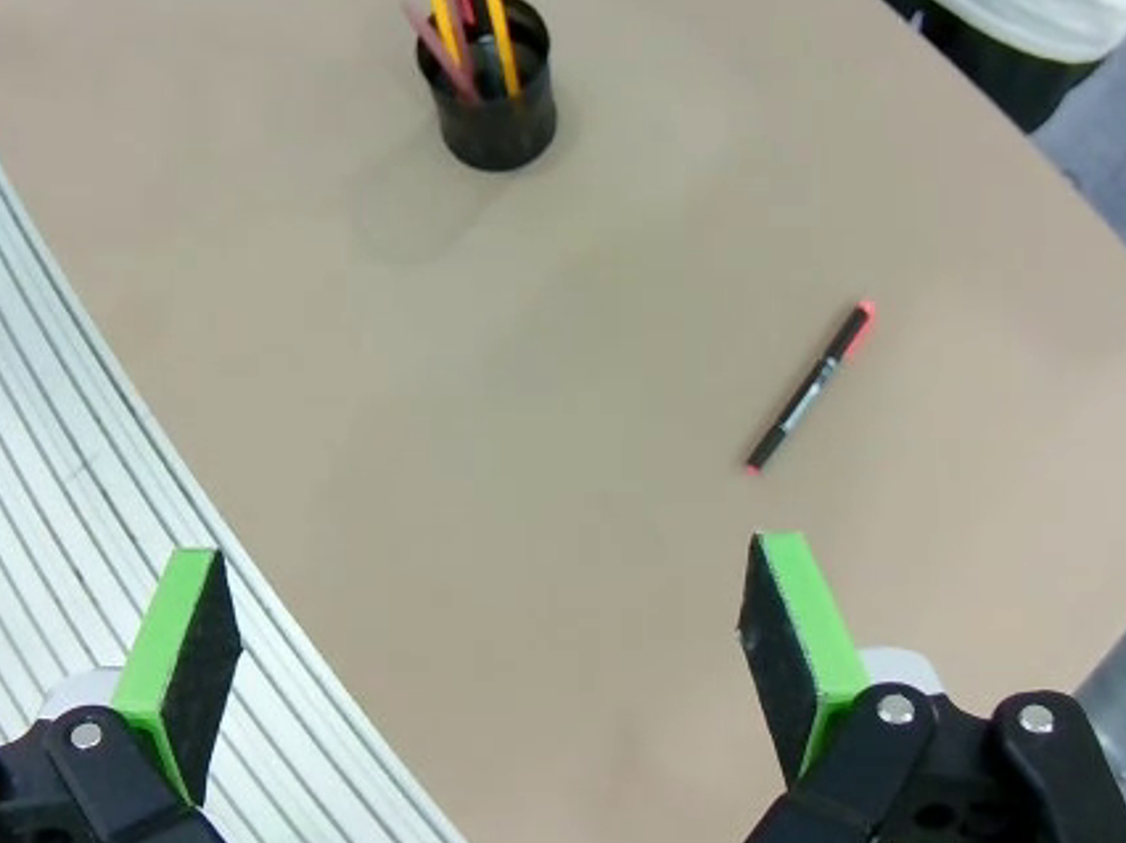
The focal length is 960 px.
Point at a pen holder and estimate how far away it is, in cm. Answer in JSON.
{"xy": [500, 130], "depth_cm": 60.1}
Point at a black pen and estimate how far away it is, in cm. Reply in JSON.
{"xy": [852, 334], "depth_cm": 58.0}
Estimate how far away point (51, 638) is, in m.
0.726
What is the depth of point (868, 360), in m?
0.583
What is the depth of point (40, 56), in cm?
73.7
